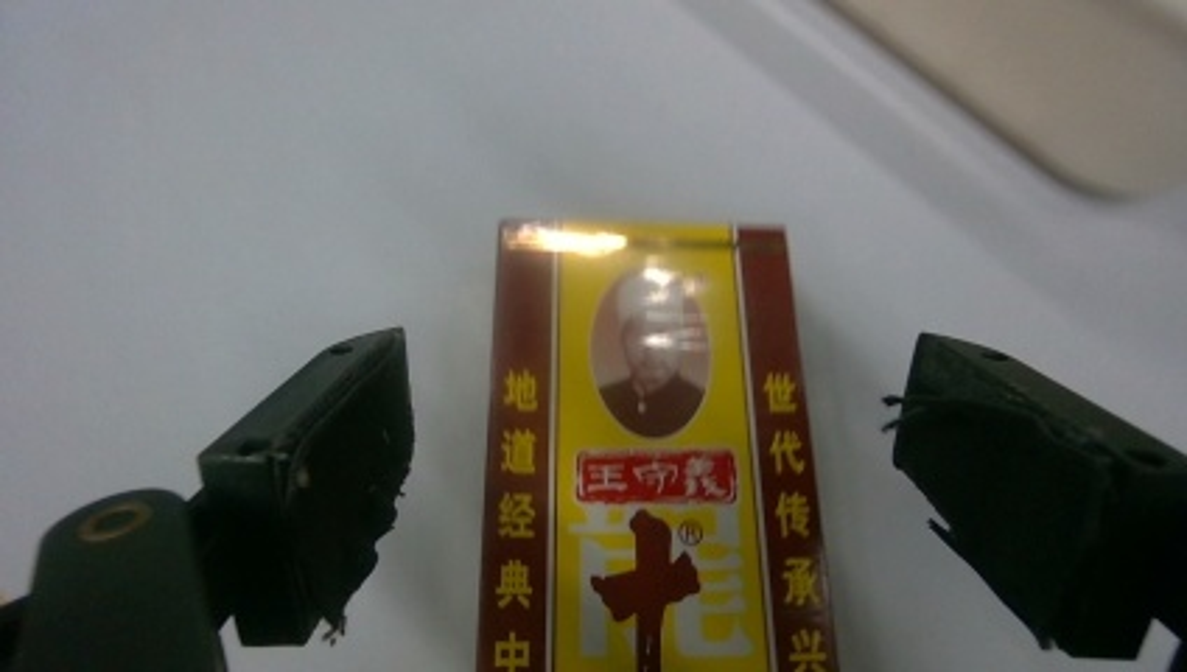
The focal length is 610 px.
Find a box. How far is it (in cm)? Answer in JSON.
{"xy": [653, 541], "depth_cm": 10.2}
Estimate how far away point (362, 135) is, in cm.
15.4
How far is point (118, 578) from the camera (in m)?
0.051
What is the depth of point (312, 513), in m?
0.065
